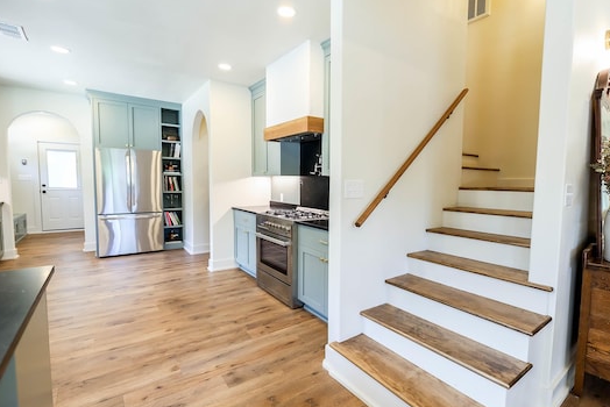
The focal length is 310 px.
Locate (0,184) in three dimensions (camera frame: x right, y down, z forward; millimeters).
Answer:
(-4587, -296, 5057)

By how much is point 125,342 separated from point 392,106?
2.78 m

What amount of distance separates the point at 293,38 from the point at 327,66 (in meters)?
0.42

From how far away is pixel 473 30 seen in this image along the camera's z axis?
3.55m

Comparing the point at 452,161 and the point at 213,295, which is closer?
the point at 452,161

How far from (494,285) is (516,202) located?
99 centimetres

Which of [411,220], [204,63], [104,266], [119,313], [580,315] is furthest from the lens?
[104,266]

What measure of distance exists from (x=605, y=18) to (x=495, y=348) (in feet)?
7.10

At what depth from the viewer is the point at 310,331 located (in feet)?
8.74

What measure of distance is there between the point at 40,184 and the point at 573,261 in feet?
31.3

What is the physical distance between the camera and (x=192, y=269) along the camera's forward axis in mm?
4543

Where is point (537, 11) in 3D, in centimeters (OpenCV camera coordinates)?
(245, -203, 299)

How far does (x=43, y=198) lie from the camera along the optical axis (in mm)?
7488

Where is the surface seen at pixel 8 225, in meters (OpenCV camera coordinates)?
(-4.59, 0.33, 5.20)

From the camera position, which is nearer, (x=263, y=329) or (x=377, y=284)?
(x=377, y=284)

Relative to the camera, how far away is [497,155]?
11.1 feet

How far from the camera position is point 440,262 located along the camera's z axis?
211 centimetres

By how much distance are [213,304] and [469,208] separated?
2.68 m

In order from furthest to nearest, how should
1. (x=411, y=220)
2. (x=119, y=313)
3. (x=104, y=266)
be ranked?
(x=104, y=266), (x=119, y=313), (x=411, y=220)

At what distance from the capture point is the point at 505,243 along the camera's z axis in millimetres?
1967

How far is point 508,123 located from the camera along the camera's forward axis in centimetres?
329

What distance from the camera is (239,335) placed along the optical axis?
264 cm

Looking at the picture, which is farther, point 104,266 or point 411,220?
point 104,266
